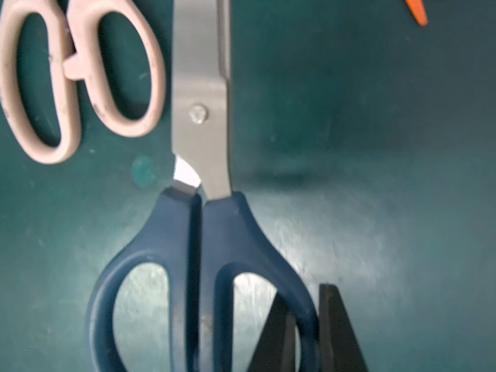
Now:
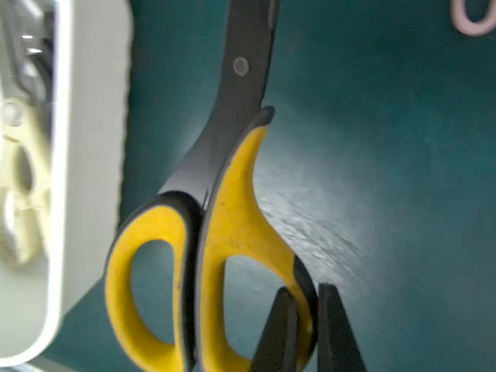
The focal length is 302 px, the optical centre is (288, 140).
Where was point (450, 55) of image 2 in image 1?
[57, 190]
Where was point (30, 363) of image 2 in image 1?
out of view
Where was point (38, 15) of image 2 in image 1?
out of view
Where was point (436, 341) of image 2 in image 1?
out of view
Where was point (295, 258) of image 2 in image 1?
moved
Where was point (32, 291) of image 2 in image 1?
out of view
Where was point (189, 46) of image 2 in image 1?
out of view
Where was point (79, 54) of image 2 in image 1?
out of view
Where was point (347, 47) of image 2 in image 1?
out of view
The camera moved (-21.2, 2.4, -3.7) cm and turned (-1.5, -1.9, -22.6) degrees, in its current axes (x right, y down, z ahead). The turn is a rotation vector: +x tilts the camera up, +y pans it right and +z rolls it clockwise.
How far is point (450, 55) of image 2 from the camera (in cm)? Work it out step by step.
Match in image 1: (57, 190)
Lens distortion: small, but non-square pixels can throw off triangulation
Depth by eye ≈ 19.1 cm
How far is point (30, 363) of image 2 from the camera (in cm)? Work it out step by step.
Match in image 1: out of view, so can't triangulate
Depth by eye ≈ 25.7 cm
